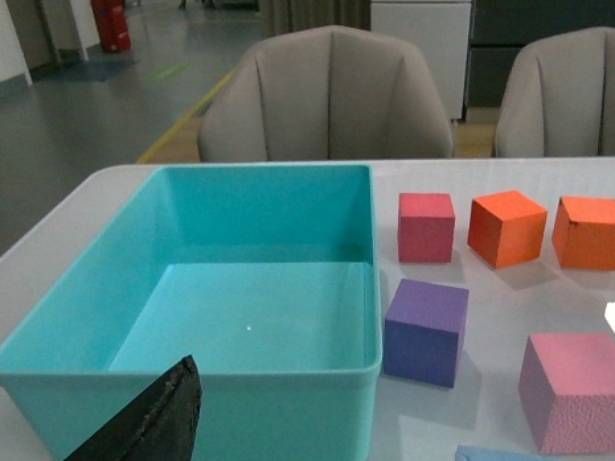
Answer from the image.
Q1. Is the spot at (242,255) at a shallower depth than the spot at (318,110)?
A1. yes

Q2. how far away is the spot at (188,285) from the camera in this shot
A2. Approximately 57.9 cm.

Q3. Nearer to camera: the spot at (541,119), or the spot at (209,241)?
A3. The spot at (209,241) sits closer.

